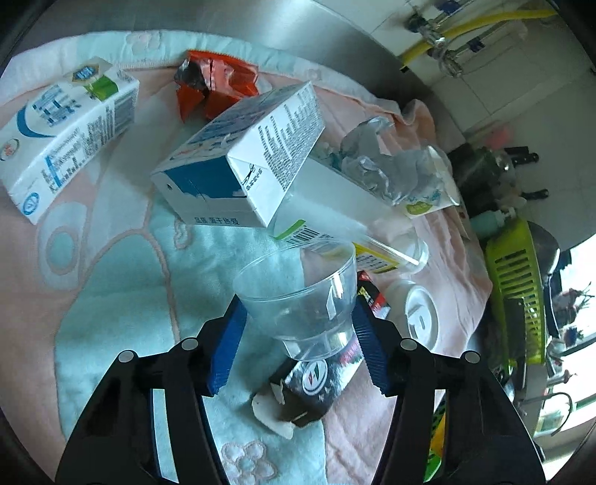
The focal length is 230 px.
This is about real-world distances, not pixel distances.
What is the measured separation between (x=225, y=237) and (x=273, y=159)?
0.062 metres

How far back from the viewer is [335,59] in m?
0.286

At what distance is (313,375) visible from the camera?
120 mm

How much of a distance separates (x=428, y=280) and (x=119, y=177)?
1.077ft

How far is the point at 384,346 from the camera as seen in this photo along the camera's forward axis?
0.240 ft

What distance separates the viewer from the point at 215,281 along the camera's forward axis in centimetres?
12.8

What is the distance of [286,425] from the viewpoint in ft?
0.368

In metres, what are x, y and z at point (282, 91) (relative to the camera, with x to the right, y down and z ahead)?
(-0.011, -0.097, 0.126)

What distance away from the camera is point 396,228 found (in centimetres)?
19.3

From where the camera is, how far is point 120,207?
107 millimetres

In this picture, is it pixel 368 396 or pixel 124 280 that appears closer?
pixel 124 280

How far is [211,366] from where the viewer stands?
0.066m

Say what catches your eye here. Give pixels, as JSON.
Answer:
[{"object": "clear plastic cup", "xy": [298, 291]}]

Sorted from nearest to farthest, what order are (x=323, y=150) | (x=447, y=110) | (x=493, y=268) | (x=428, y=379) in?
(x=428, y=379) < (x=323, y=150) < (x=493, y=268) < (x=447, y=110)

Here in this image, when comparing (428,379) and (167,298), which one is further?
(167,298)

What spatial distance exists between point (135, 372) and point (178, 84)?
19.1 cm

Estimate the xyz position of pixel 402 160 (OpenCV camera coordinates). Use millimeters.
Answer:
(96, -76, 190)

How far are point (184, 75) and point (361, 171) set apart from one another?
177 mm
